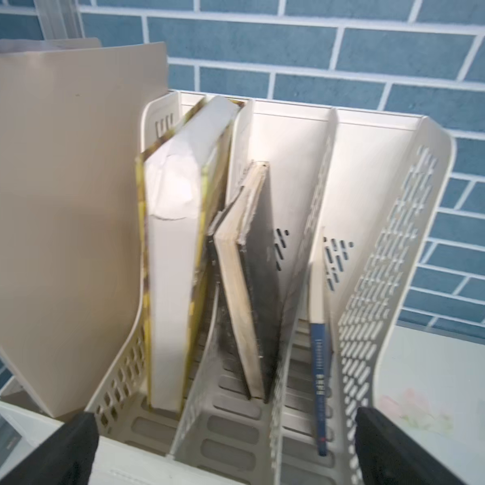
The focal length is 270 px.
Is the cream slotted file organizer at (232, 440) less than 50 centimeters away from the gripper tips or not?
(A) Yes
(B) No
A
